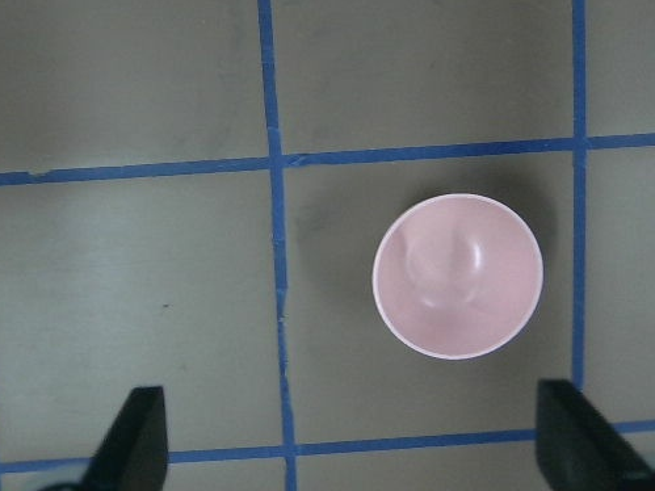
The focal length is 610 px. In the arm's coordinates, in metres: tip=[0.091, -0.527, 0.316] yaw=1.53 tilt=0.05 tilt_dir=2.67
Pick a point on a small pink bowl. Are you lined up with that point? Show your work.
Small pink bowl: at (458, 271)
Where the gripper would land: (312, 228)
Error right in the picture ≈ 0.115 m
Error up in the picture ≈ -0.037 m
Picture right, in the arm's axes = (cos(yaw), sin(yaw)) = (cos(1.53), sin(1.53)) = (0.041, 0.999)
Picture up, in the arm's axes = (-sin(yaw), cos(yaw)) = (-0.999, 0.041)
Move = error right × picture right + error up × picture up = 0.115 × (0.041, 0.999) + (-0.037) × (-0.999, 0.041) = (0.042, 0.113) m
New position = tip + move = (0.091, -0.527) + (0.042, 0.113) = (0.133, -0.414) m
Distance to move = √(0.042² + 0.113²) = 0.121 m
Lined up (within 0.02 m)? 0.121 ≥ 0.02, so no
